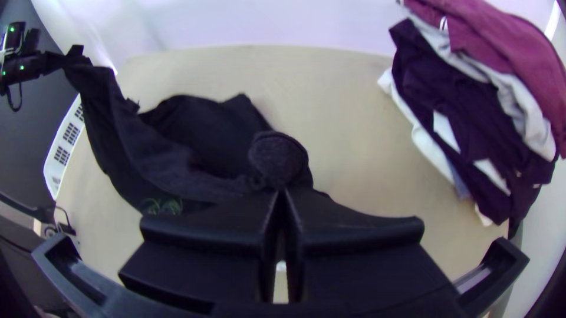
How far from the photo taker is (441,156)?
0.242m

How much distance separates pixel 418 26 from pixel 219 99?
36.3 cm

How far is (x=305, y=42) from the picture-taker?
508 millimetres

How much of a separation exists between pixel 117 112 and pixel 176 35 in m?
0.481

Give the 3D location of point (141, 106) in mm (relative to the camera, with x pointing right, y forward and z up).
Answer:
(-375, 434, 76)

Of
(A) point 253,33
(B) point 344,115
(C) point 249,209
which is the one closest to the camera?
(C) point 249,209

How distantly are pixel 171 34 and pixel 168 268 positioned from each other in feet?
2.551

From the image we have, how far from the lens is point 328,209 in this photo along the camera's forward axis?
61 mm

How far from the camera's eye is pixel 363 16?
39.4 cm

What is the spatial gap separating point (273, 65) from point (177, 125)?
233 millimetres

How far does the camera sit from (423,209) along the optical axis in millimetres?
224

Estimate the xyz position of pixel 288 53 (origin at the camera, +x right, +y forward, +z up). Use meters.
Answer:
(0.011, 0.425, 0.182)

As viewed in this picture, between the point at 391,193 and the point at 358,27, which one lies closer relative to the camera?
the point at 391,193

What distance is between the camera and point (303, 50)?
42.3 cm

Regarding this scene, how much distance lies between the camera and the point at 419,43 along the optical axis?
195 mm

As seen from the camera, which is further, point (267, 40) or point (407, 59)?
point (267, 40)

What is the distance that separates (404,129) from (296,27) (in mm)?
370

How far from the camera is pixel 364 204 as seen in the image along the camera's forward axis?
0.248m

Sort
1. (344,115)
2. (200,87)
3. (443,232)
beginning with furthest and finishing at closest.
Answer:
(200,87) → (344,115) → (443,232)

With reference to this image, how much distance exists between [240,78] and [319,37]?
242 mm

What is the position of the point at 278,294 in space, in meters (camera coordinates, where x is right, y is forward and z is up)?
(-0.006, 0.200, -0.205)

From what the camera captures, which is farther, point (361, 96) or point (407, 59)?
point (361, 96)

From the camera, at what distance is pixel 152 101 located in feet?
1.415
